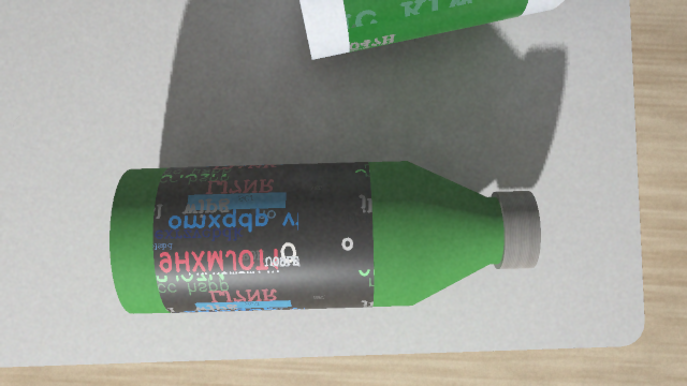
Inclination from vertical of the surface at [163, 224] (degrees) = 78
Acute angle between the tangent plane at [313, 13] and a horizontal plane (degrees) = 39
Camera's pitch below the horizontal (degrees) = 88
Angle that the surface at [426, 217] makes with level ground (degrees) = 29
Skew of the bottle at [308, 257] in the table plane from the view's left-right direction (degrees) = 2
